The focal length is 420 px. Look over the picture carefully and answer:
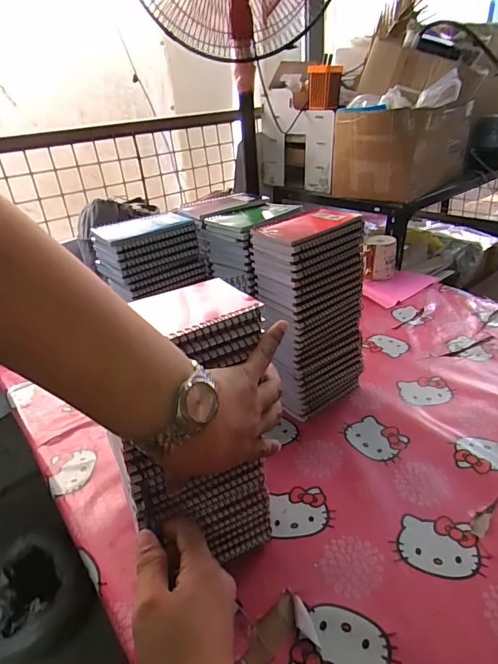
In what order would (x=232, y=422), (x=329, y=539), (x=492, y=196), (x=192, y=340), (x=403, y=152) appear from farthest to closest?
(x=492, y=196)
(x=403, y=152)
(x=329, y=539)
(x=192, y=340)
(x=232, y=422)

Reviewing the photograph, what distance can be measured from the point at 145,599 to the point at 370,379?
1.721ft

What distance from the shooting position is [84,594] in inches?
43.98

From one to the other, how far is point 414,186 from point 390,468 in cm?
76.8

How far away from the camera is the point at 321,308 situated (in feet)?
1.899

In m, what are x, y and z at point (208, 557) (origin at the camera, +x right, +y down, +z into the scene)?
(-0.029, 0.164, 0.306)

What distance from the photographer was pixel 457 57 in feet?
3.210

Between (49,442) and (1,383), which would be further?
(1,383)

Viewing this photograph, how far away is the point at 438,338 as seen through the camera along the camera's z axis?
0.811m

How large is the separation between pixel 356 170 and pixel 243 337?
35.33 inches

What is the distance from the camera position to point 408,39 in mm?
1024

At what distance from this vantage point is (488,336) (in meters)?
0.798

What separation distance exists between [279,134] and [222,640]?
1325 mm

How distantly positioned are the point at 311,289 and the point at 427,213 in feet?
4.998

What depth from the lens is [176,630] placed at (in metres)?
0.260

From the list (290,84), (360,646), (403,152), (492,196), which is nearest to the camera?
(360,646)

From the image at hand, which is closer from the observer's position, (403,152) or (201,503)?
(201,503)

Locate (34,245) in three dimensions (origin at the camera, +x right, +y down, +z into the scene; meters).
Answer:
(-0.118, -0.048, 0.234)

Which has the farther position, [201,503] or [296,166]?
[296,166]

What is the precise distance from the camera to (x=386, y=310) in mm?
924

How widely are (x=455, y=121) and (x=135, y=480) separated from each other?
1.196 m

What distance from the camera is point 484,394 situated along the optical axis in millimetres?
662

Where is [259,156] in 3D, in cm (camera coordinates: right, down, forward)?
(3.2, -56.5, 136.4)
